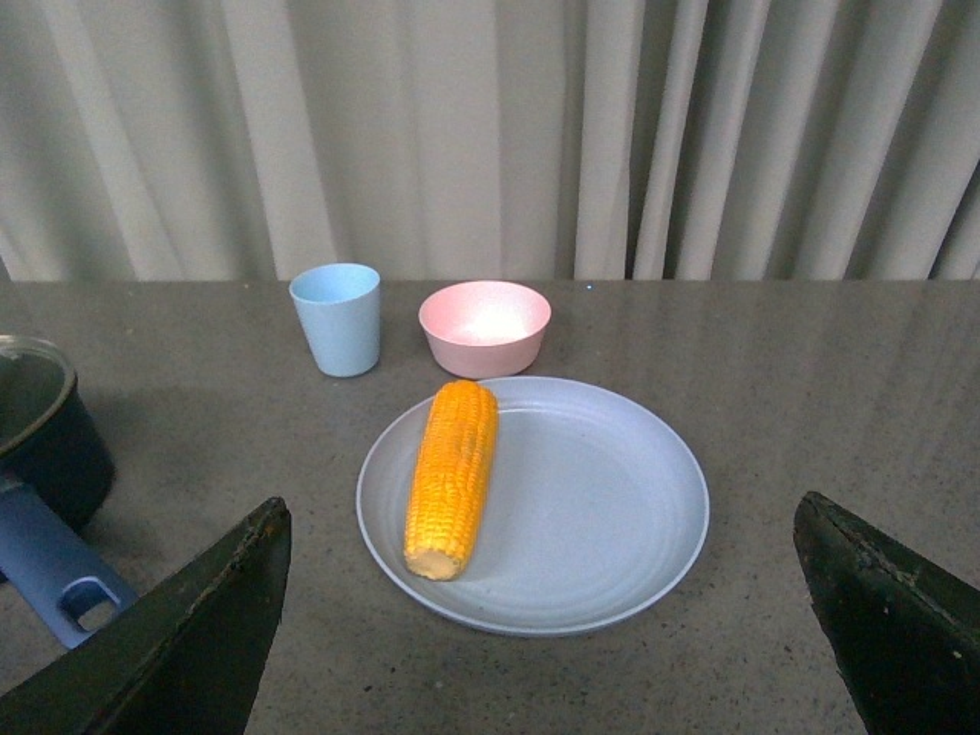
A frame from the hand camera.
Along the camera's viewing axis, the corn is 386 mm out.
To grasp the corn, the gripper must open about 45 mm.
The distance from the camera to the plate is 393 mm.
